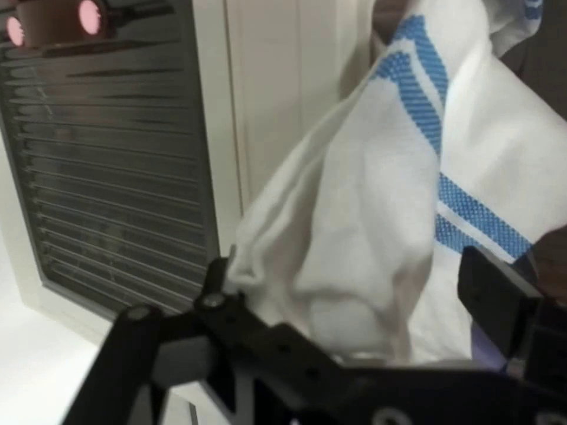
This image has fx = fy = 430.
larger camera distance the surface at (x=344, y=251) or the surface at (x=144, y=54)	The surface at (x=144, y=54)
camera depth of the surface at (x=265, y=63)	16 centimetres
the surface at (x=270, y=376) or the surface at (x=274, y=260) in front	The surface at (x=270, y=376)
camera depth of the surface at (x=356, y=91)	14 centimetres
viewer distance to the surface at (x=107, y=352)	9 centimetres
straight-line distance the surface at (x=265, y=63) to the surface at (x=356, y=91)	4 centimetres
